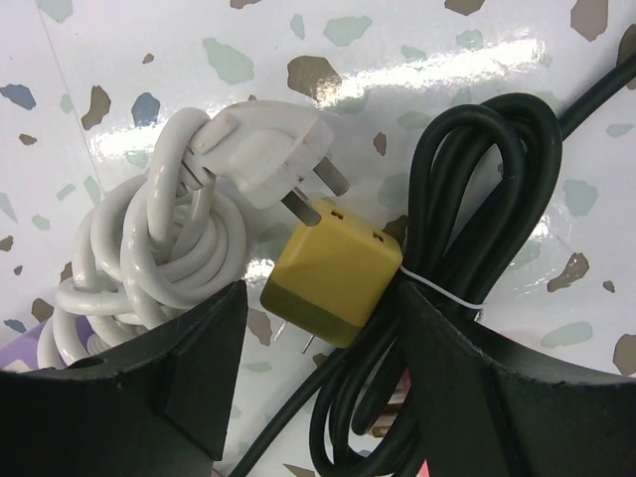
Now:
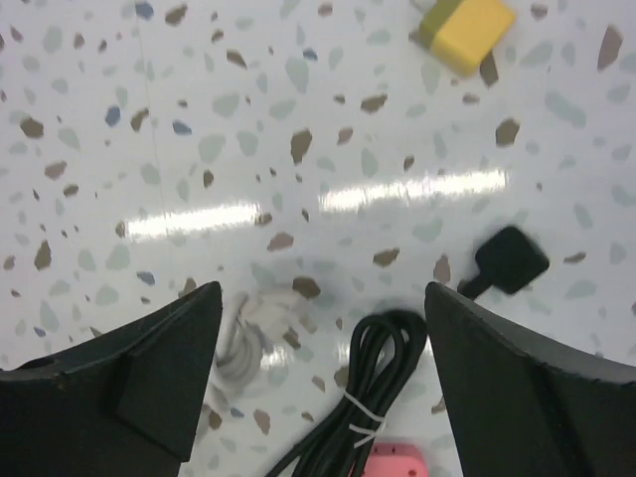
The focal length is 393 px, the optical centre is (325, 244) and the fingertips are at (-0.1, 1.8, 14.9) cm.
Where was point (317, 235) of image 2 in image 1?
out of view
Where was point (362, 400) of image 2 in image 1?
[437, 281]
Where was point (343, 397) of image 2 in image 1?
[394, 278]
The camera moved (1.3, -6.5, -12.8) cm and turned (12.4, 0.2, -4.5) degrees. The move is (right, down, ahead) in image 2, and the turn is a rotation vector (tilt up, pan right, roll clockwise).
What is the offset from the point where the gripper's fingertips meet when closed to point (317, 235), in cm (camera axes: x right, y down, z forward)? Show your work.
In image 1: out of view, so can't triangulate
Estimated depth ≈ 28.4 cm
Right of the camera = (x - centre x) × depth / focal length = (317 - 325) × 28.4 / 393 = -0.6 cm
Down from the camera = (y - centre y) × depth / focal length = (235 - 244) × 28.4 / 393 = -0.7 cm
From the fingertips = (right, down, depth) - fingertips = (-0.6, -0.7, 28.4) - (-0.1, 1.8, 14.9) = (-0.5, -2.5, 13.5) cm
Between the fingers? no
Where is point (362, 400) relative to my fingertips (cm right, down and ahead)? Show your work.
In image 1: (437, 281)
Lens distortion: small
With the camera's turn undone = (437, 281) rotated by (-12.4, -0.2, 4.5) degrees = (434, 379)
Disparity in x = 434 - 362 = 72 px
Pixels from centre = 434 - 325 = 109 px
Depth = (focal length × move right - pixels from centre × move ahead) / disparity = (393 × 1.3 - 109 × (-12.8)) / 72 = (510.9 - (-1395.2)) / 72 = 1906.1 / 72 = 26.5 cm
Right of the camera = (x - centre x) × depth / focal length = (362 - 325) × 26.5 / 393 = 2.5 cm
Down from the camera = (y - centre y) × depth / focal length = (400 - 244) × 26.5 / 393 = 10.5 cm
From the fingertips = (right, down, depth) - fingertips = (2.5, 10.5, 26.5) - (-0.1, 1.8, 14.9) = (2.6, 8.7, 11.6) cm
Between the fingers? no
